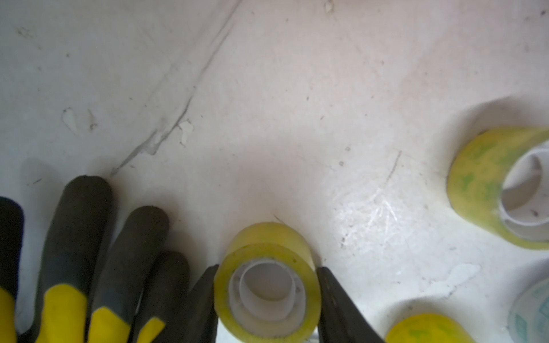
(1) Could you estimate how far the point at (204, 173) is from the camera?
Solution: 9.1 centimetres
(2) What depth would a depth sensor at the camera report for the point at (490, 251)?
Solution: 9.0 centimetres
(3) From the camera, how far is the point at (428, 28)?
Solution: 7.4 centimetres
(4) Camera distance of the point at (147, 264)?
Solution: 8.2 centimetres
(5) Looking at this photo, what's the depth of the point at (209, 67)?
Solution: 8.2 centimetres
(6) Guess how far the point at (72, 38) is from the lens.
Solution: 8.3 centimetres
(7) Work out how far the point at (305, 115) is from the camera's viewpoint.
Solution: 8.3 centimetres
